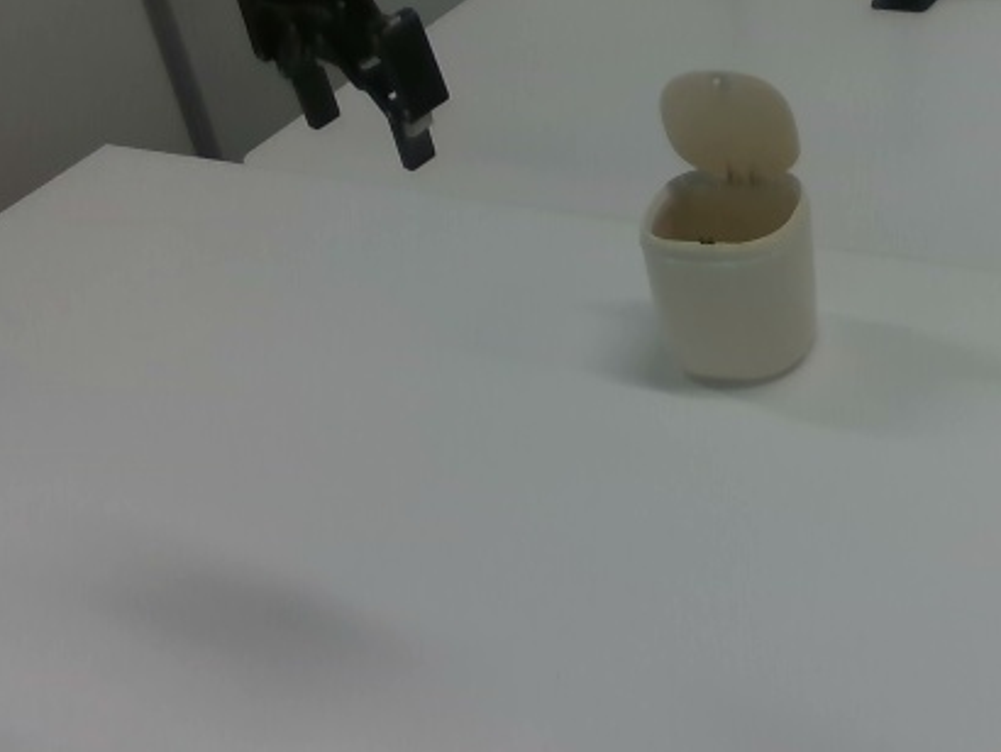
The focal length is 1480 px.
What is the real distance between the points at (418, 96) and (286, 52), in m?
0.101
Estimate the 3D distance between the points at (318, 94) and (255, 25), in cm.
5.7
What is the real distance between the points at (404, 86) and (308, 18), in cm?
7.8
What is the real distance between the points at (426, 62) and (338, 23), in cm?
5.5
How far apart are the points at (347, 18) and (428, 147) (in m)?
0.093
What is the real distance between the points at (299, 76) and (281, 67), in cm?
1.2
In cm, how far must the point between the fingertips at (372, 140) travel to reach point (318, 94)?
4.9
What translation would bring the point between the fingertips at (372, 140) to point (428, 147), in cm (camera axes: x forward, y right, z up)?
-3.7, 4.2, -0.9
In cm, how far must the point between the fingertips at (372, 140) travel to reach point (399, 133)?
5.7
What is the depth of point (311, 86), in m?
0.928
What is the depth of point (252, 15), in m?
0.900
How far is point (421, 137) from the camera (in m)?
0.878
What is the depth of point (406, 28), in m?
0.826
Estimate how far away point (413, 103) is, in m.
0.841
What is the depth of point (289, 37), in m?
0.871
